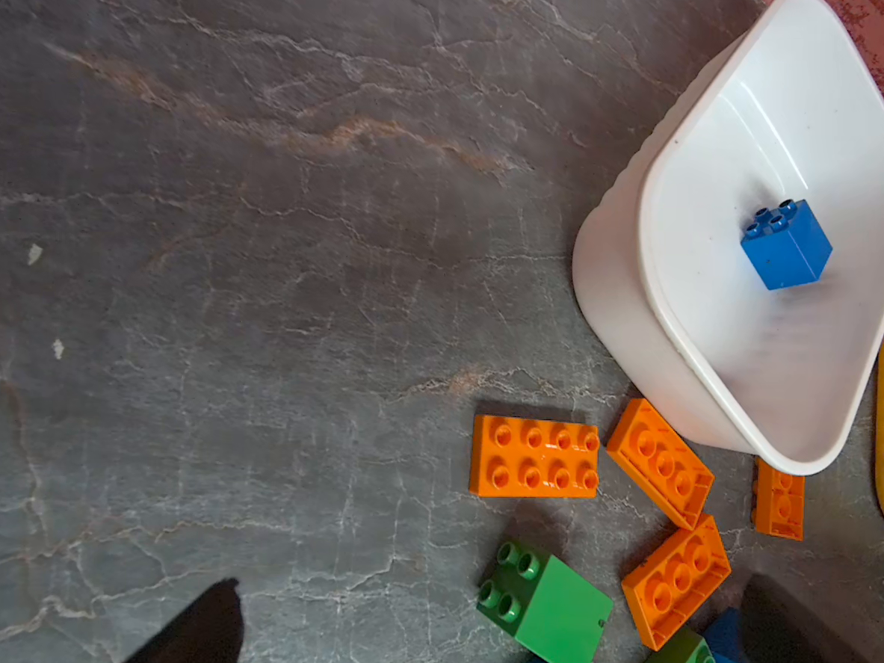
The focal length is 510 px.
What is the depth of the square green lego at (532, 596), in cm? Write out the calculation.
Actual size ≈ 4.9 cm
Opposite edges: (495, 571), (598, 641)
Apparent size = √((598 - 495)² + (641 - 571)²) = 125 px
Distance = focal length × actual size / apparent size = 510 × 4.9 / 125 = 20.0 cm
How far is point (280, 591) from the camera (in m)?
0.181
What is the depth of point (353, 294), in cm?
20.8
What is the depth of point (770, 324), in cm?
32.7
